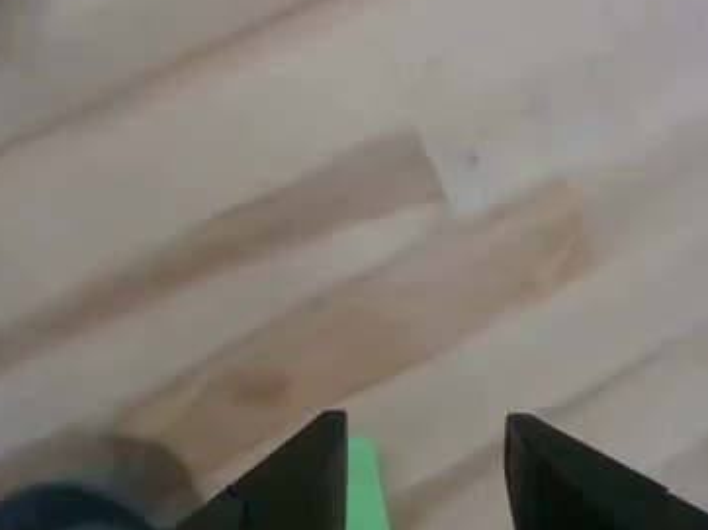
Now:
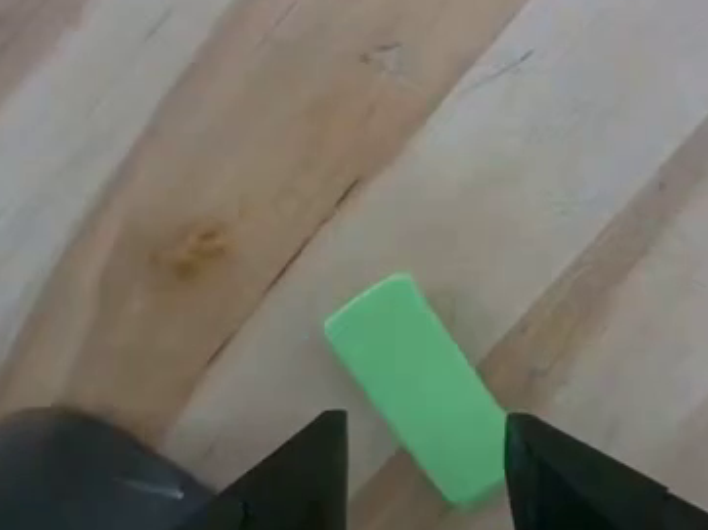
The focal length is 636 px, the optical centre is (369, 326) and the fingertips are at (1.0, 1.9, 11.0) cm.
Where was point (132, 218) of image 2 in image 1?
[236, 366]
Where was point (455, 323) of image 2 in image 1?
[384, 474]
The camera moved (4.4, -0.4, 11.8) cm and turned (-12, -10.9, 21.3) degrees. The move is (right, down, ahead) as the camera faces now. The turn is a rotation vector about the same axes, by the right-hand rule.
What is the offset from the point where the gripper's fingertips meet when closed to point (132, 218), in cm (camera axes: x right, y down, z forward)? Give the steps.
Match in image 1: (236, 366)
Lens distortion: small
With the camera's turn undone = (236, 366) rotated by (12, 10.9, -21.3) degrees = (355, 258)
Shift in x = 355 - 132 = 223 px
Pixels from centre = 355 - 369 = -14 px
Depth = (focal length * move right - pixels from centre * move ahead) / shift = (636 * 4.4 - (-14) * 11.8) / 223 = (2798.4 - (-165.2)) / 223 = 2963.6 / 223 = 13.3 cm
Right of the camera = (x - centre x) * depth / focal length = (132 - 369) * 13.3 / 636 = -5.0 cm
Down from the camera = (y - centre y) * depth / focal length = (218 - 326) * 13.3 / 636 = -2.3 cm
From the fingertips = (right, down, depth) - fingertips = (-5.0, -2.3, 13.3) - (1.0, 1.9, 11.0) = (-6.0, -4.2, 2.3) cm
If I closed now, would that point be between the fingertips? no
